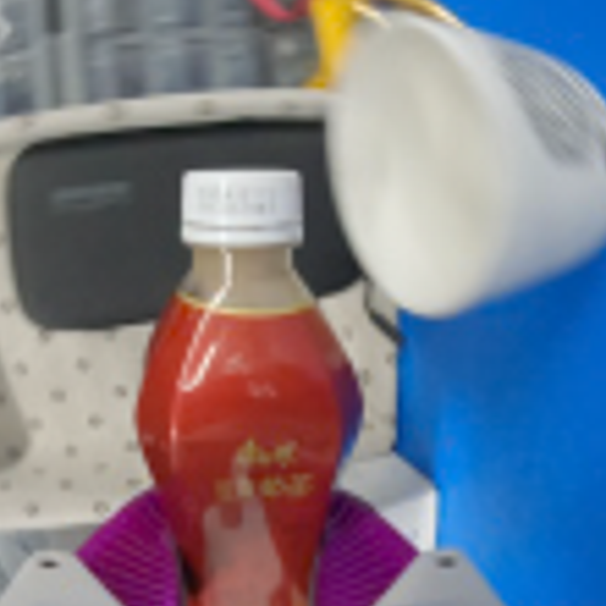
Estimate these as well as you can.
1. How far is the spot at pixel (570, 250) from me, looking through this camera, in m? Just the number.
0.135
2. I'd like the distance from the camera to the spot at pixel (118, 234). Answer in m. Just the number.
0.236
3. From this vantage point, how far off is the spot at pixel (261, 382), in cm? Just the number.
8.7
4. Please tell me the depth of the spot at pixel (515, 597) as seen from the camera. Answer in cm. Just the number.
22.4
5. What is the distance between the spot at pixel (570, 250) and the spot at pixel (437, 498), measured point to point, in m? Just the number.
0.219
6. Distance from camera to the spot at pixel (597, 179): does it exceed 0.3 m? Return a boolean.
false
